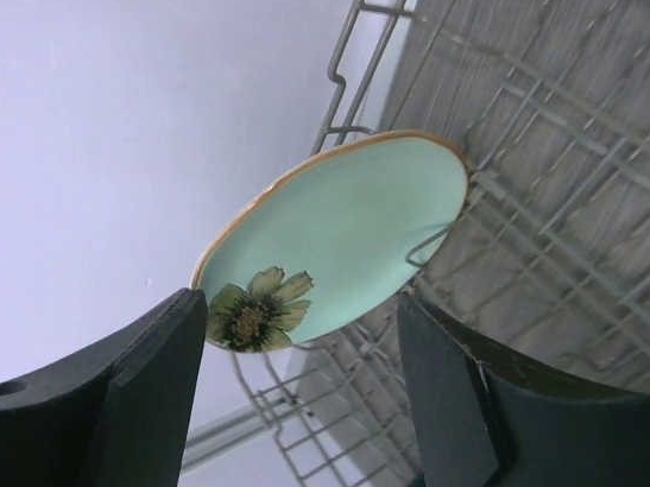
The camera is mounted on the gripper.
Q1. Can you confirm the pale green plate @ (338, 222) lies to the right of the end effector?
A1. yes

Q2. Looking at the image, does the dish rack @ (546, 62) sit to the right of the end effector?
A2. yes

